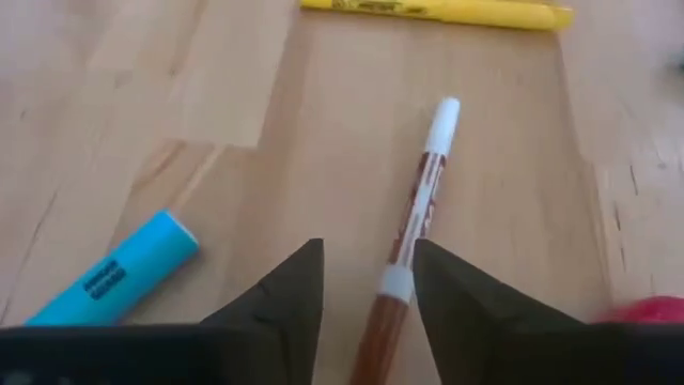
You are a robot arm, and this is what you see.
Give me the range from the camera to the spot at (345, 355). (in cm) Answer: Roughly 11.5 centimeters from the viewpoint.
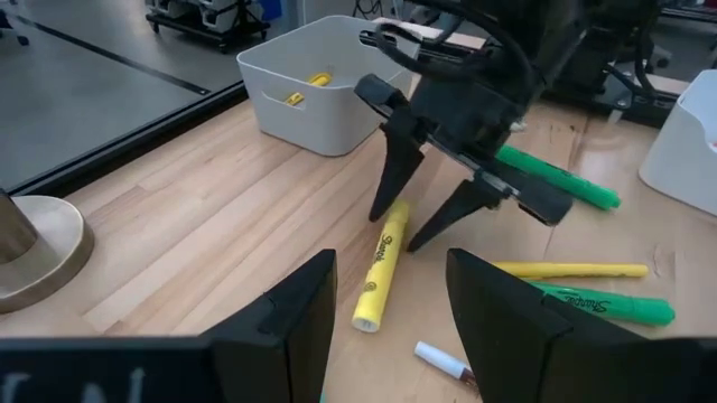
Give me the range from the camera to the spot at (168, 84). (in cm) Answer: Roughly 240.5 centimeters from the viewpoint.
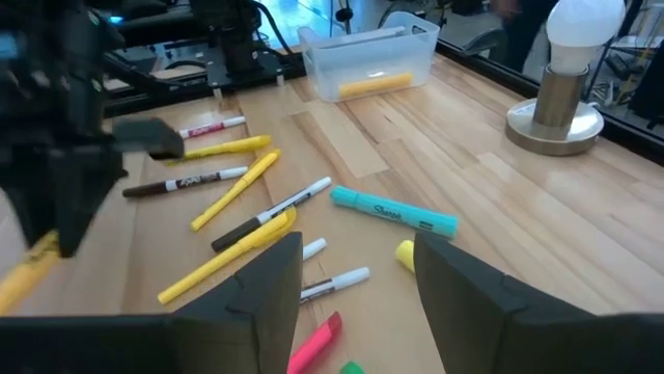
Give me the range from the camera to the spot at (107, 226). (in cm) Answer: Roughly 33.5 centimeters from the viewpoint.
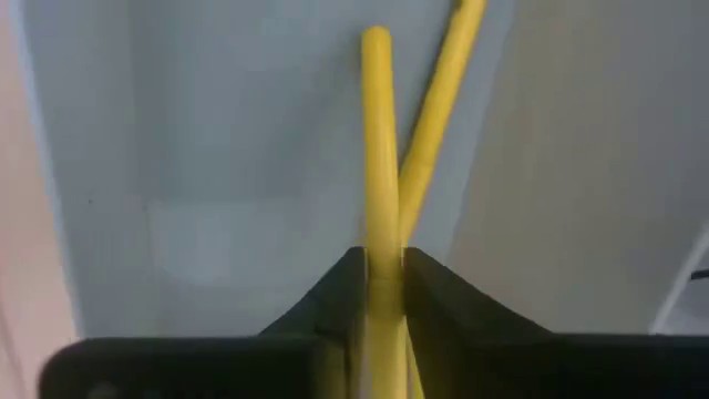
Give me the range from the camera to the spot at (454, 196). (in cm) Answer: Roughly 15.1 centimeters from the viewpoint.
